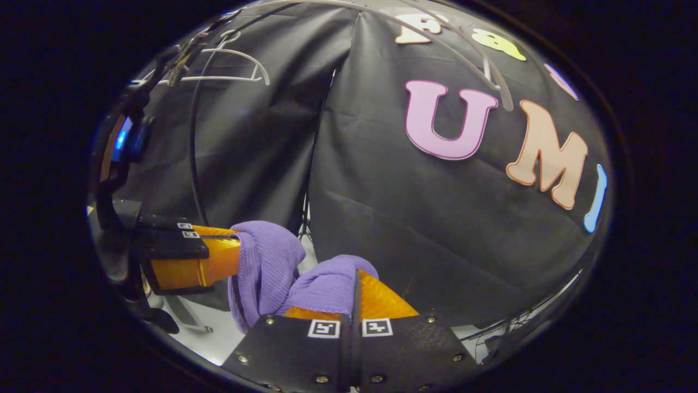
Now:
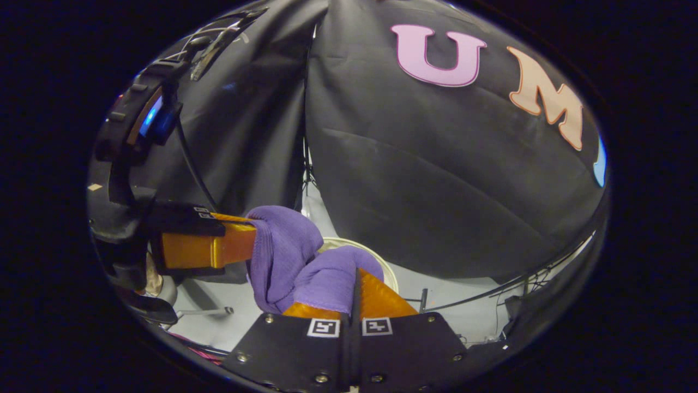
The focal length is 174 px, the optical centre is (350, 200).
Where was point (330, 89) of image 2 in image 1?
[338, 151]
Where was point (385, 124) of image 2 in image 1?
[383, 194]
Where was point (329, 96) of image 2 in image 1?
[336, 158]
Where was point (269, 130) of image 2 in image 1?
[274, 182]
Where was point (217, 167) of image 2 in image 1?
[220, 207]
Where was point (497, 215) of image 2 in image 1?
[480, 279]
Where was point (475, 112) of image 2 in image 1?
[469, 186]
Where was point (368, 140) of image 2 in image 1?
[365, 206]
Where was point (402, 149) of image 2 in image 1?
[396, 219]
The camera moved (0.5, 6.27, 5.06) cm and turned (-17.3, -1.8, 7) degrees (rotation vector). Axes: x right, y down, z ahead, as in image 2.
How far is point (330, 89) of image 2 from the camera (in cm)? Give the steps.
In image 1: (338, 151)
Lens distortion: too large to triangulate
Depth by eye ≈ 52.0 cm
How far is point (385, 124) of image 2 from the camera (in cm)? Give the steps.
In image 1: (383, 194)
Lens distortion: too large to triangulate
Depth by eye ≈ 50.8 cm
